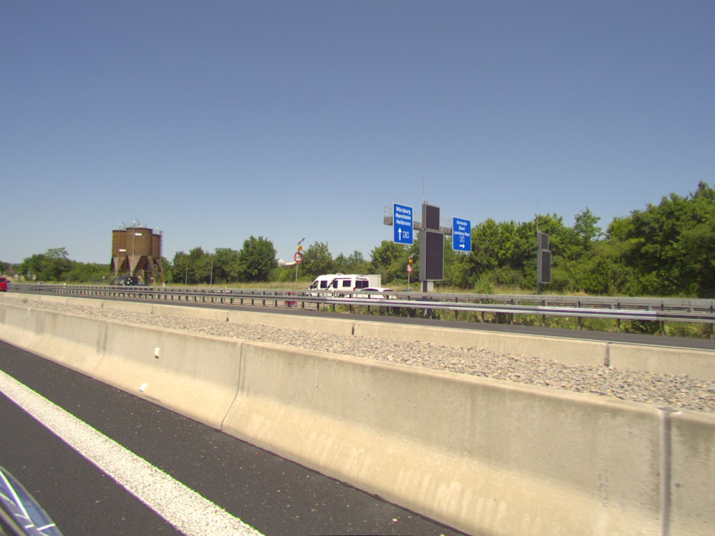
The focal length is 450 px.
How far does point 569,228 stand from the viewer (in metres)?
55.4

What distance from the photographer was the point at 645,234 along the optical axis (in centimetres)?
4726

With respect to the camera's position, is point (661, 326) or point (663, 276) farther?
point (663, 276)

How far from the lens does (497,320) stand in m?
19.9

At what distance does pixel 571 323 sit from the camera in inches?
732

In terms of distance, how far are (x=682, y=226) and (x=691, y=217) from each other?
168 cm

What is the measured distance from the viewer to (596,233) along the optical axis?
54520mm

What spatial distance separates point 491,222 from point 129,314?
6211cm

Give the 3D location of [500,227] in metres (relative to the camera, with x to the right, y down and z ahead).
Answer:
(21.92, -6.12, 67.92)

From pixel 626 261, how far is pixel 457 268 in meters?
25.7

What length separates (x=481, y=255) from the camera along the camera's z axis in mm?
65125

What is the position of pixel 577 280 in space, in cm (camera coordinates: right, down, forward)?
(2537, 137, 5097)

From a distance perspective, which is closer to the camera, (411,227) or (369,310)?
(369,310)

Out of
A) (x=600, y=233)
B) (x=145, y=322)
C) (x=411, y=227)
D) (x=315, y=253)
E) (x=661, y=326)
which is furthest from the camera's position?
(x=315, y=253)

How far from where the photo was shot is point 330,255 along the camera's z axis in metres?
72.9

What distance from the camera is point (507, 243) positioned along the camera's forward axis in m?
62.4

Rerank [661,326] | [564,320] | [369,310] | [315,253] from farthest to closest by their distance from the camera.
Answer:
[315,253], [369,310], [564,320], [661,326]

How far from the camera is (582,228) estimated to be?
54.0 metres

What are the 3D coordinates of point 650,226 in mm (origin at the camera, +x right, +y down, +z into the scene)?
(29648, -4103, 44583)

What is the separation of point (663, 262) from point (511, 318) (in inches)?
1384

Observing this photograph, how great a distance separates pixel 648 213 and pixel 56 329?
176ft

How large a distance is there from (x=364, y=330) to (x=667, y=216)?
141ft

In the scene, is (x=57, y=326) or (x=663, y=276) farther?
(x=663, y=276)
